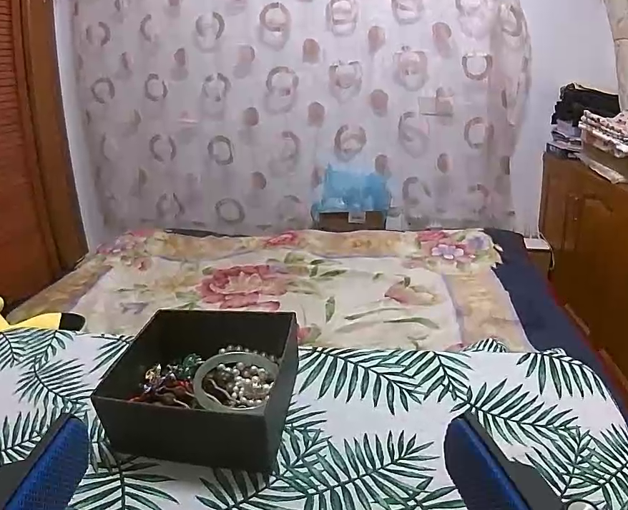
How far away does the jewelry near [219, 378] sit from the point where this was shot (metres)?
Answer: 0.34
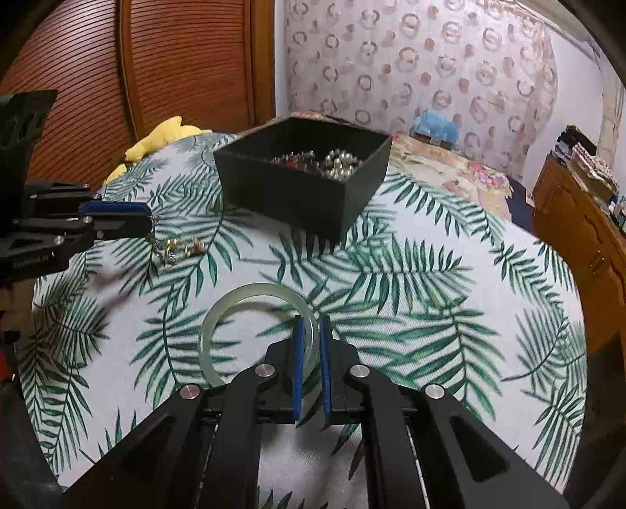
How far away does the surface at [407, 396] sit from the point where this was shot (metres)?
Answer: 0.07
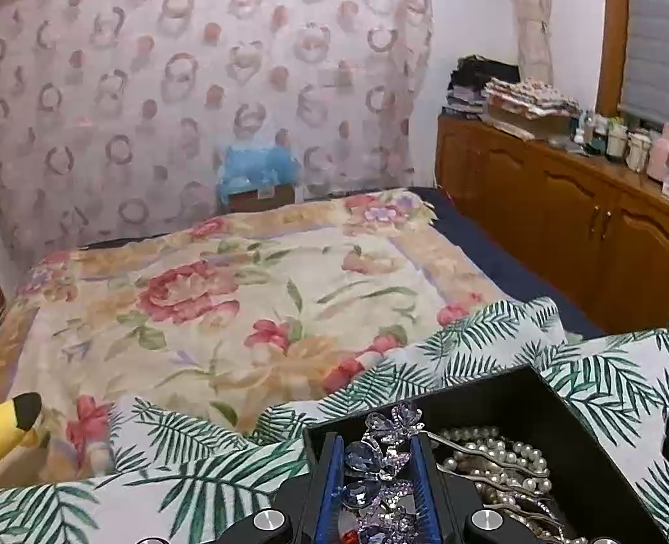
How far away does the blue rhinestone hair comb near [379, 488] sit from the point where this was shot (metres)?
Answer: 0.11
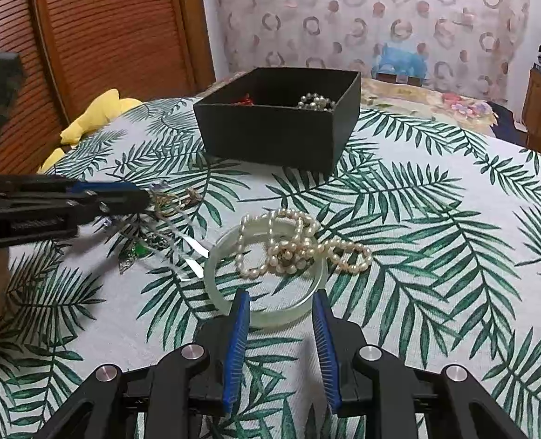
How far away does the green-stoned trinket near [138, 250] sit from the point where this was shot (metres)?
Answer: 0.20
